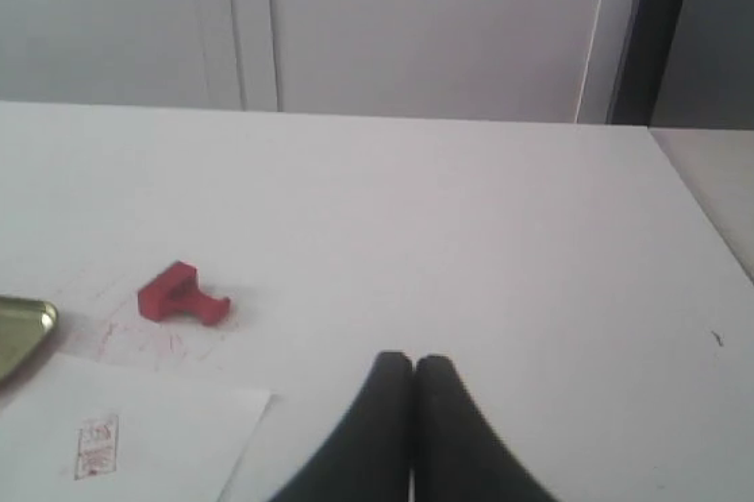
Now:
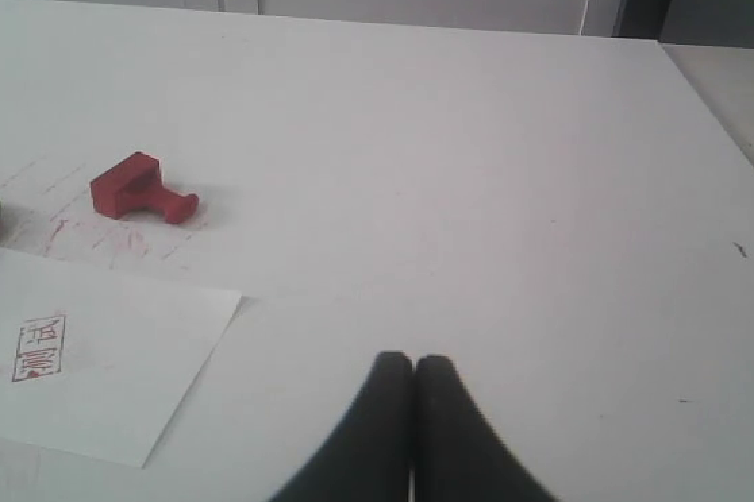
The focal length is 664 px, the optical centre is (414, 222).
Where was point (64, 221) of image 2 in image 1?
[113, 326]
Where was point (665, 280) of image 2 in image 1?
[648, 369]
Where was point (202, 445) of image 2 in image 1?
out of view
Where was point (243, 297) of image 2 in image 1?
[273, 395]
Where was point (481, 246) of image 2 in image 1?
[482, 340]
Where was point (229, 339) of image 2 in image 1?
[260, 436]
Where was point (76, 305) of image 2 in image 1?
[127, 406]
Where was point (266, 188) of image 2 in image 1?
[290, 287]
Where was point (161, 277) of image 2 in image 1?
[199, 377]
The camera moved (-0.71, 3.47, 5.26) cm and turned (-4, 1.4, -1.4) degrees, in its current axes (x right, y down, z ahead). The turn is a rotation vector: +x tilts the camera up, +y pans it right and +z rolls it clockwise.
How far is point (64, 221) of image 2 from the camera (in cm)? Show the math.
Same point in image 1: (113, 326)
Lens distortion: small
Without the rotation = (113, 326) rotated by (4, -1.4, 1.4) degrees = (94, 272)
Parallax in y = 272 − 221 = 51 px
Pixels from centre = 272 − 222 = 50 px
Depth = (focal length × move down − pixels from centre × move ahead) ÷ parallax = (664 × 3.47 − 50 × 5.26) ÷ 51 = (2304.08 − 263) ÷ 51 = 2041.08 ÷ 51 = 40.0 cm
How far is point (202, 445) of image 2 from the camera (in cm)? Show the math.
Same point in image 1: out of view, so can't triangulate
Depth by eye ≈ 28.6 cm
